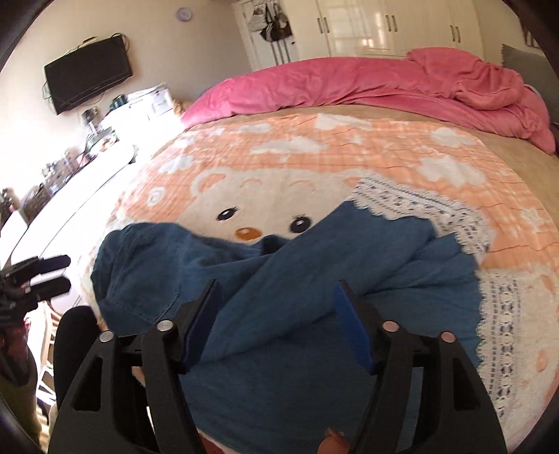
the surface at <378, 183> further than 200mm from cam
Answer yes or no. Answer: Yes
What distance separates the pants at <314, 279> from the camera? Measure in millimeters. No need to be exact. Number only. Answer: 175
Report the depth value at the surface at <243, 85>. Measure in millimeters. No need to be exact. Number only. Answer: 774
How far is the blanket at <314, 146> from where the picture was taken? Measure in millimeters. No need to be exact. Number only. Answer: 417
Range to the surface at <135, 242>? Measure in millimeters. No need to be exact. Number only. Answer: 239
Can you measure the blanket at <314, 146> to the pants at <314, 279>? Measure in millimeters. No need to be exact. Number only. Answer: 328
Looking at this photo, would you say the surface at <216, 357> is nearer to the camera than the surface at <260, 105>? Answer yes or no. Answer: Yes
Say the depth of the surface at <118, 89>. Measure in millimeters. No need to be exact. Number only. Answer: 1185
